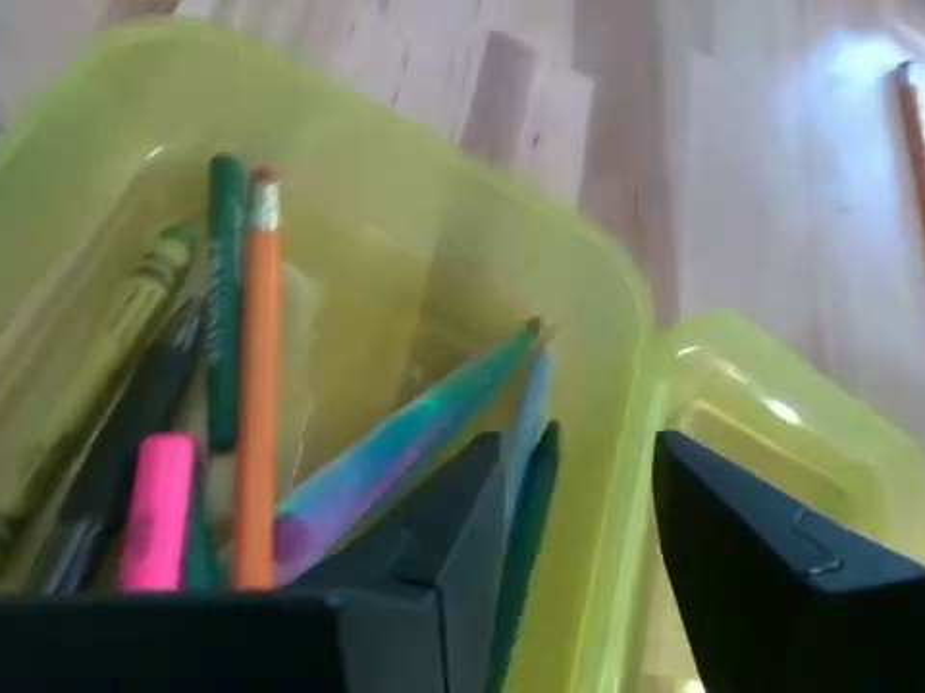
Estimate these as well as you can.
[request] Am I to the right of the translucent yellow-green plastic box @ (625, 330), meaning I should slide left?
[reply] No
[request] How far forward until the jaws are level with the translucent yellow-green plastic box @ (625, 330) (cm)?
[reply] 6.9
